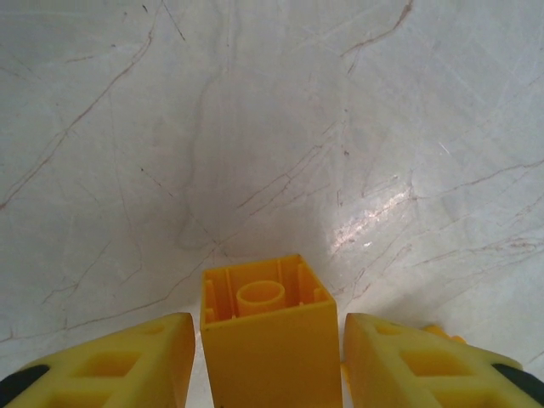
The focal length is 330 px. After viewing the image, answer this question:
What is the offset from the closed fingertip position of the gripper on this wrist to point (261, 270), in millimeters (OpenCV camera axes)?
(-2, -17, 2)

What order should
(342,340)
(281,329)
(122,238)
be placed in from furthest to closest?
1. (342,340)
2. (122,238)
3. (281,329)

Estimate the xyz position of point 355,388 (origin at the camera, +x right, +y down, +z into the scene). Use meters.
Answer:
(0.022, 0.046, 0.083)

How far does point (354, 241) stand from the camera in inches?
4.32

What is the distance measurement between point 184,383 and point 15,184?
6.9 centimetres

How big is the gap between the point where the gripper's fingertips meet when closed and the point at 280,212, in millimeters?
35

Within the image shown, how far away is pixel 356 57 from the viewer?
0.318 ft

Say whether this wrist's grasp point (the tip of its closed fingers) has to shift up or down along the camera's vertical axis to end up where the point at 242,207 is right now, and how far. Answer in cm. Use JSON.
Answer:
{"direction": "up", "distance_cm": 3.4}

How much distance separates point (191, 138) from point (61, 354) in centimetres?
5.9

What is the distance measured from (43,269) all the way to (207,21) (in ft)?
0.273

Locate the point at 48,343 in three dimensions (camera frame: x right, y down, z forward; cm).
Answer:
(-6.6, 4.2, 9.9)

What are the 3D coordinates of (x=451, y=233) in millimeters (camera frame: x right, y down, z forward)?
(64, 10, 116)

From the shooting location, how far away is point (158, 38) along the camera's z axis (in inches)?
3.43

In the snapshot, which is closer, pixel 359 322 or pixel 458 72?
pixel 359 322

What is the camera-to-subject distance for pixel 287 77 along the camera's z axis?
0.095m

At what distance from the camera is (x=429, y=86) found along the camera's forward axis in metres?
0.103

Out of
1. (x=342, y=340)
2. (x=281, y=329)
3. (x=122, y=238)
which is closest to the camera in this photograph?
(x=281, y=329)

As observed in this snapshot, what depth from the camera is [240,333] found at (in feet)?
0.242

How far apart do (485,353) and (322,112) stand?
71 mm

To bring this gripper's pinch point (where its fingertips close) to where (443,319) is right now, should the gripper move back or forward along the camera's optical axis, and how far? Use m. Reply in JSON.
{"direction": "forward", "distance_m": 0.030}

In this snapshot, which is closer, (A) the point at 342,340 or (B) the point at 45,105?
(B) the point at 45,105

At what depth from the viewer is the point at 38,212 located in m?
0.091

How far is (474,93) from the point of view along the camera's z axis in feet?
0.347

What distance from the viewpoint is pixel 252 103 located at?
0.095 metres

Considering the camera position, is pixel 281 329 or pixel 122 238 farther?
pixel 122 238
